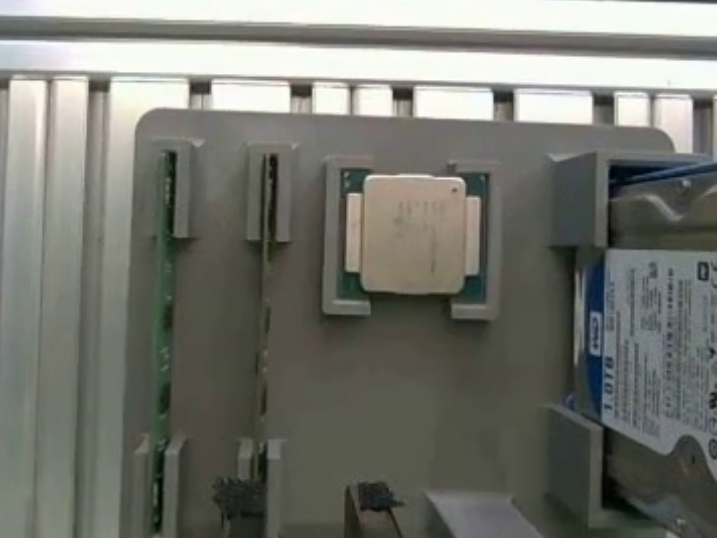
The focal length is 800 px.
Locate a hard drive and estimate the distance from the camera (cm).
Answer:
[701, 383], 22.4 cm

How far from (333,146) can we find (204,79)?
5.8 centimetres

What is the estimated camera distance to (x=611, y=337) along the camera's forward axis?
0.28 m

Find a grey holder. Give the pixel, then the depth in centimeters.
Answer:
[429,424], 30.9 centimeters

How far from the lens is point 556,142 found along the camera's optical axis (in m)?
0.32

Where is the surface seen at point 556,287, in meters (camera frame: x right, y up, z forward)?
(0.075, -0.006, 0.314)

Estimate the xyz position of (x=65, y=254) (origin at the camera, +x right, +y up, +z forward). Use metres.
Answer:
(-0.114, 0.005, 0.299)

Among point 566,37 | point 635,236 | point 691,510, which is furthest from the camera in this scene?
point 566,37

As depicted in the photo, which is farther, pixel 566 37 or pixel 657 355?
pixel 566 37

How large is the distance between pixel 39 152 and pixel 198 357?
10.2cm

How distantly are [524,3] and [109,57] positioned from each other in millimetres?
167

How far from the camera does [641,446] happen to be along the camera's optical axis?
10.13 inches

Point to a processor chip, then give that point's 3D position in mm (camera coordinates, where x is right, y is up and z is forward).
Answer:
(413, 236), at (19, 12, 293)

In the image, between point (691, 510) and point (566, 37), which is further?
point (566, 37)

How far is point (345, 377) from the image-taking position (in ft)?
1.00

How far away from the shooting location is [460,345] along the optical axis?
0.31 meters

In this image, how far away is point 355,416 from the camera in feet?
1.00

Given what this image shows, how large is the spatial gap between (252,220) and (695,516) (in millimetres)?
160

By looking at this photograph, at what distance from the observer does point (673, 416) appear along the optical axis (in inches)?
9.39

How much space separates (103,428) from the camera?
30.2 cm
